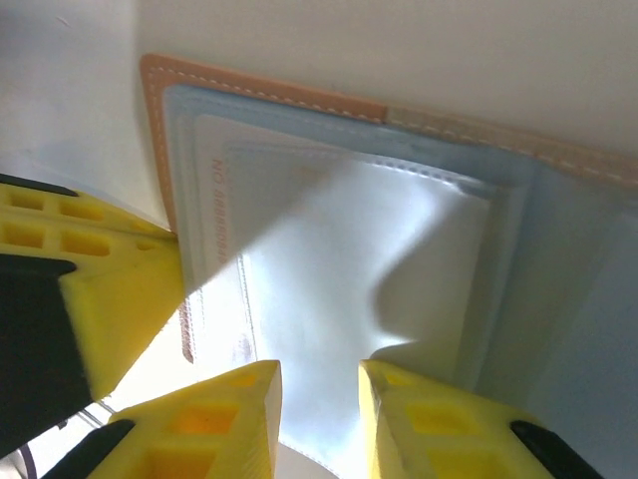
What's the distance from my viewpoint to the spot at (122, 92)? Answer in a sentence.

Along the camera's viewing axis, the spot at (122, 92) is 10.3 cm out.

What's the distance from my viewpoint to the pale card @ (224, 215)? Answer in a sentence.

Along the camera's viewing axis, the pale card @ (224, 215) is 9.2 cm out.

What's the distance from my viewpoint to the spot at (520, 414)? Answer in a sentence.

Along the camera's viewing axis, the spot at (520, 414) is 6.5 cm out.

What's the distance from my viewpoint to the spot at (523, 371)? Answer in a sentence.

Along the camera's viewing axis, the spot at (523, 371) is 7.5 cm out.

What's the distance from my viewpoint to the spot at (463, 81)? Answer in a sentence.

Along the camera's viewing axis, the spot at (463, 81) is 6.2 cm out.

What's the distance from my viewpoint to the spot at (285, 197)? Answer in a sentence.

Along the camera's viewing axis, the spot at (285, 197) is 8.1 cm out.

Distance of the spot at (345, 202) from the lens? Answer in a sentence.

From where the picture was taken, the spot at (345, 202) is about 7.5 cm away.

